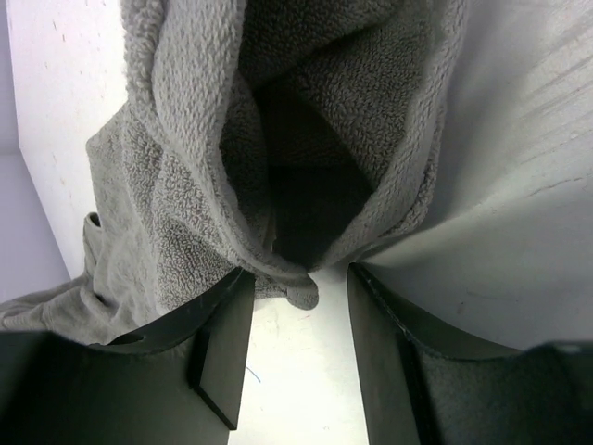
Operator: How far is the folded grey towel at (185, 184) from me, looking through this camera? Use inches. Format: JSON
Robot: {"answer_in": 4.7}
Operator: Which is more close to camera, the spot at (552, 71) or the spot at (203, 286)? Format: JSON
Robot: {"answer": "spot at (552, 71)"}
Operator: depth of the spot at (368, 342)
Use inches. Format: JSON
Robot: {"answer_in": 4.1}
